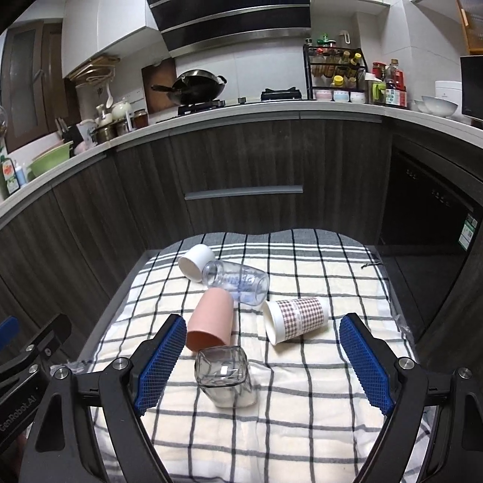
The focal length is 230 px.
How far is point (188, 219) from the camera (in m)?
1.18
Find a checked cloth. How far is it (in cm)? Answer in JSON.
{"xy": [315, 372], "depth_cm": 30.7}
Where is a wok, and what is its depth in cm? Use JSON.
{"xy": [196, 87], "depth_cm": 89.9}
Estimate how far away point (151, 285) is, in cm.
49.8
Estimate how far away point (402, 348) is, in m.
0.31
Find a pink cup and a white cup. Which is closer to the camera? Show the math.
Pink cup: at (210, 320), depth: about 32.6 cm
White cup: at (196, 261), depth: about 46.1 cm
Depths: 32.6 < 46.1
Closer to the camera: pink cup
